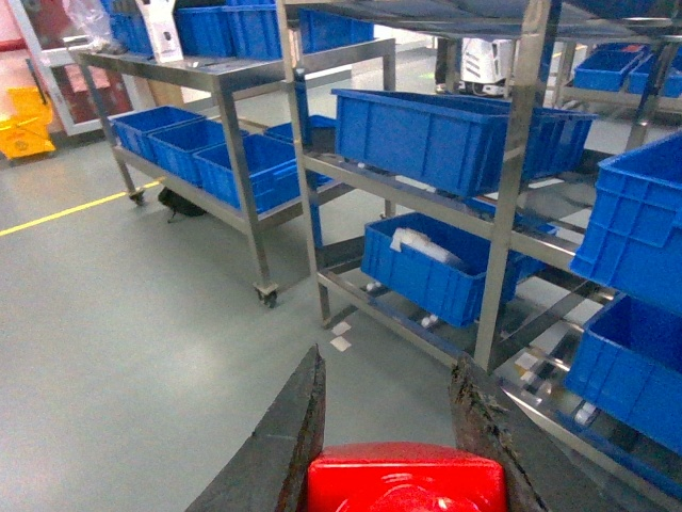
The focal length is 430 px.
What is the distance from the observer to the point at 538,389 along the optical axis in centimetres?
132.7

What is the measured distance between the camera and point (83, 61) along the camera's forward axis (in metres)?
2.114

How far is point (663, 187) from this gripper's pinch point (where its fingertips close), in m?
0.566

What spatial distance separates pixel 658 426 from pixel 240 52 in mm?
1718

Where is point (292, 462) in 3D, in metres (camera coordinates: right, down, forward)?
(-0.009, 0.031, 0.067)

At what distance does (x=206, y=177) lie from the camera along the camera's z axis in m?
1.740

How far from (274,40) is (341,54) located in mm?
242

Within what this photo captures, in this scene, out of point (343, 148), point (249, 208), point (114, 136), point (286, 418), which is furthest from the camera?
point (114, 136)

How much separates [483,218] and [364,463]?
2.745ft

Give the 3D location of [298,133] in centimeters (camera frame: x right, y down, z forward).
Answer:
(-13.7, -37.1, 119.1)

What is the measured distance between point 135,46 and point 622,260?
2.183 metres

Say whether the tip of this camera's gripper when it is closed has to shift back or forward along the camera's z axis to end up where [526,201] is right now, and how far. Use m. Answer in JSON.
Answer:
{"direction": "forward", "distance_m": 0.739}

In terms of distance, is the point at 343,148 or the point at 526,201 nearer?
the point at 526,201

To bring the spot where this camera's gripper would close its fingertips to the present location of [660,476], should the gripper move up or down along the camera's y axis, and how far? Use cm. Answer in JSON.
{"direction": "down", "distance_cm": 38.7}

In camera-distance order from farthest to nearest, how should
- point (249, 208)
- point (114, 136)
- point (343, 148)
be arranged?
point (114, 136) → point (249, 208) → point (343, 148)

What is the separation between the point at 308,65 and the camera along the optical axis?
142.9 centimetres

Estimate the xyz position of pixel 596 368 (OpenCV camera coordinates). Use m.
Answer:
(0.549, 0.226, 0.940)

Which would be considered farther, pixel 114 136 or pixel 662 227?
pixel 114 136

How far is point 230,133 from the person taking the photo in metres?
1.333

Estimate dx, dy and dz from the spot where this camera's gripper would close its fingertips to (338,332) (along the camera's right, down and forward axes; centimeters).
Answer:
(-4.5, 22.1, 148.7)

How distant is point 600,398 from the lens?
3.136 ft

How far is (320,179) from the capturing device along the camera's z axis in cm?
173.9

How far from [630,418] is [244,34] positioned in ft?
5.421

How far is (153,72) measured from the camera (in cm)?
157.2

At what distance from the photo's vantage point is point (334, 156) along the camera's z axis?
122.1cm

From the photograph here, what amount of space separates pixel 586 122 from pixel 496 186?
51.8 centimetres

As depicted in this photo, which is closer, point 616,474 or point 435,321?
point 616,474
